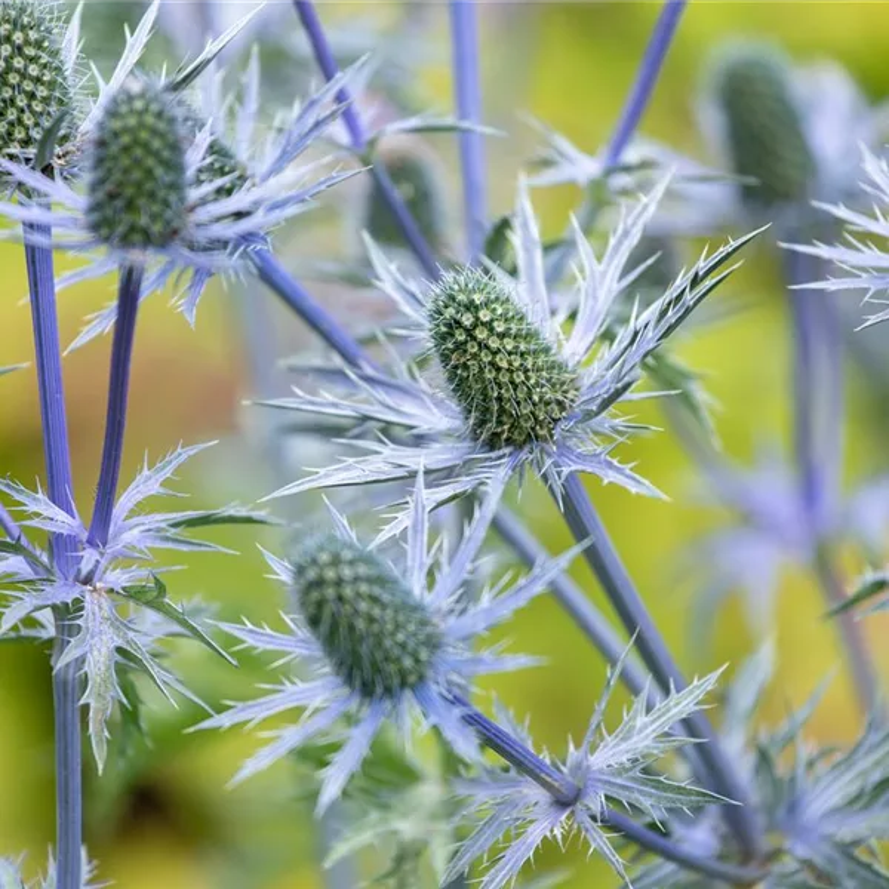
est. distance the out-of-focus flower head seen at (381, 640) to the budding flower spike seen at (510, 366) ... 4.0 cm
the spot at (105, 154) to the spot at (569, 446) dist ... 6.7 cm
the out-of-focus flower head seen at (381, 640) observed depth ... 19.9 cm
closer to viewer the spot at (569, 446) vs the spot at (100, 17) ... The spot at (569, 446)
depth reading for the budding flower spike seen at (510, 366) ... 22.1 cm
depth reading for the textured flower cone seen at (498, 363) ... 22.0 cm
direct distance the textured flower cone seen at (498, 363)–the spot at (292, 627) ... 4.0 cm
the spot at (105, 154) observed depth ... 19.0 cm
